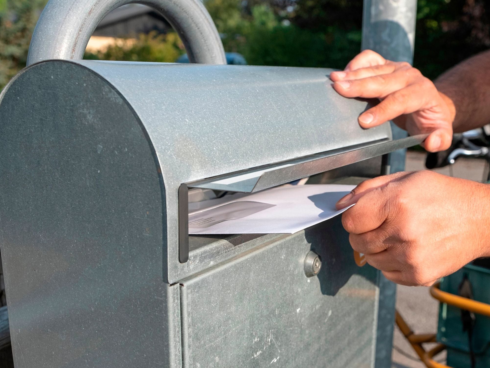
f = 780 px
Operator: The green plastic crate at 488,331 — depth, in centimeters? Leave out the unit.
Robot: 159.5
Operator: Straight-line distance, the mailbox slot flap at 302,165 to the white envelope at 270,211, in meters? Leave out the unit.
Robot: 0.080
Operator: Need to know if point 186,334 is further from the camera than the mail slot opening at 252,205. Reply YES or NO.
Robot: NO.
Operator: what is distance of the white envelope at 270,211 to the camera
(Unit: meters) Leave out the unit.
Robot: 0.778
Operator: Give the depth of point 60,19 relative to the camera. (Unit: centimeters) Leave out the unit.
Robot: 76.4
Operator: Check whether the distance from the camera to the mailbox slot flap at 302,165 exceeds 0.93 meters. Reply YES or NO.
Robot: NO.
